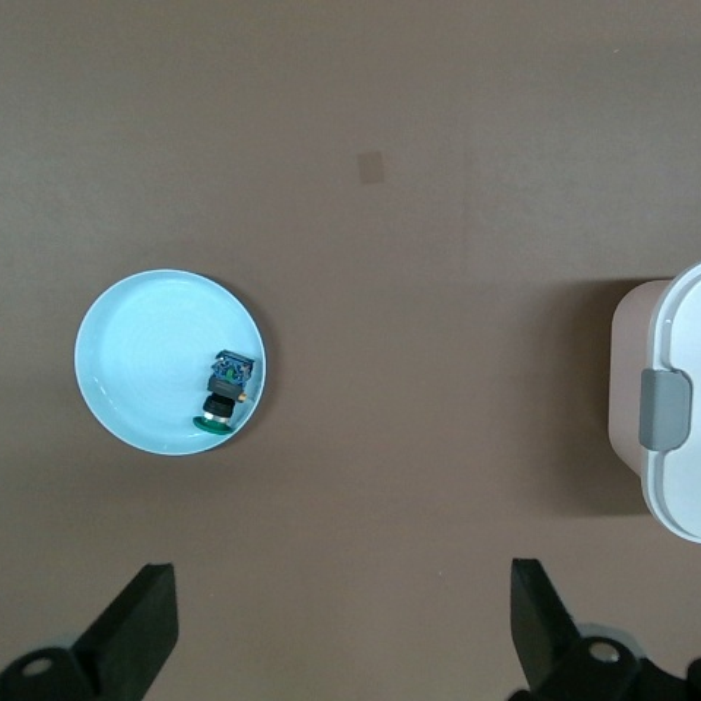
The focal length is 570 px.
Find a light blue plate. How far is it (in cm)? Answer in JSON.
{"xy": [152, 335], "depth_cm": 56.3}
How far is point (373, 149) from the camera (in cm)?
54.8
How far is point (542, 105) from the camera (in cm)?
54.9
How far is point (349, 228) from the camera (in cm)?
55.8
